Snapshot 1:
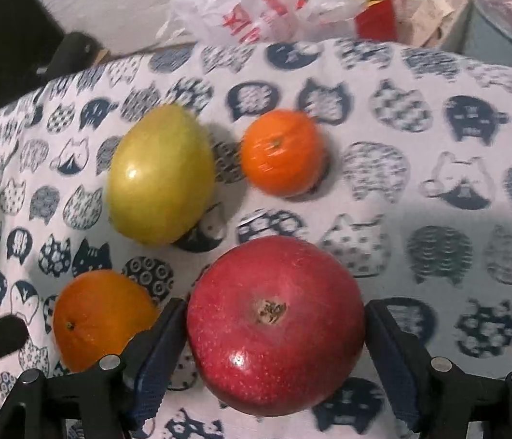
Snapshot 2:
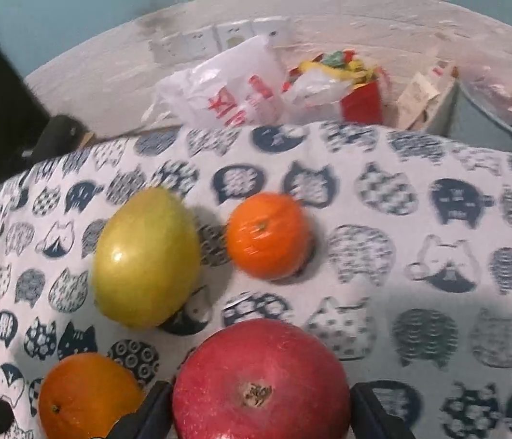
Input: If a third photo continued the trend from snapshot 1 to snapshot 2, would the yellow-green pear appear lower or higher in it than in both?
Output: lower
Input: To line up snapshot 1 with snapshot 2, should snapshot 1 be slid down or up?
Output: down
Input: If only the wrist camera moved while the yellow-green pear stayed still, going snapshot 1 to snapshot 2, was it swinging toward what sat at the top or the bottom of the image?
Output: the top
